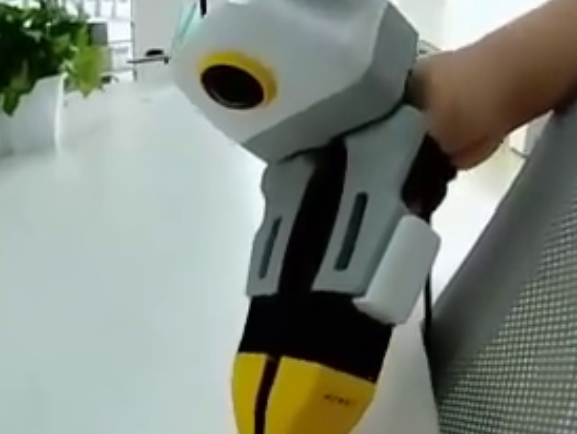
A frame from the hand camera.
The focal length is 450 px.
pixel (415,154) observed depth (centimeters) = 14.6
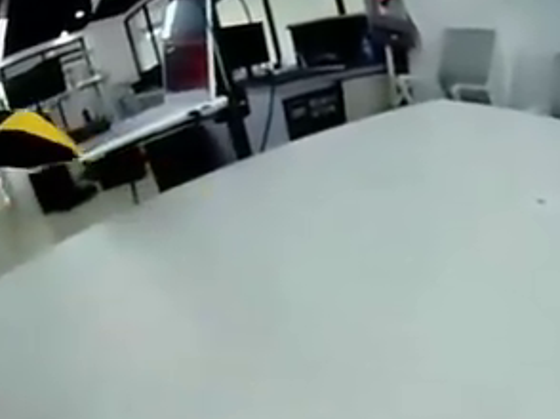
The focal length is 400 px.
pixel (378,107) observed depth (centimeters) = 247.2
